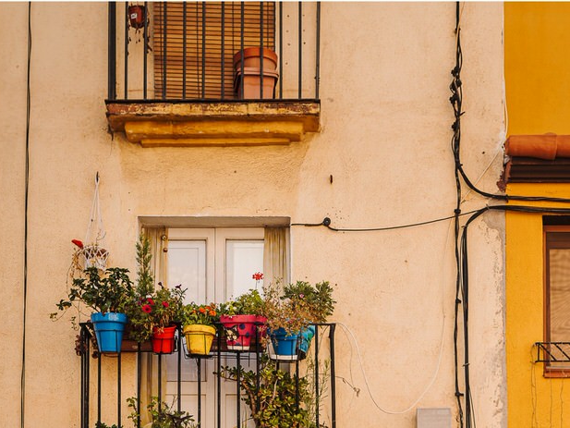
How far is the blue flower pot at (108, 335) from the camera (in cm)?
728.1
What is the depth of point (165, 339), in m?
7.34
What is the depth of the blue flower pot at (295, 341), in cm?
726.6
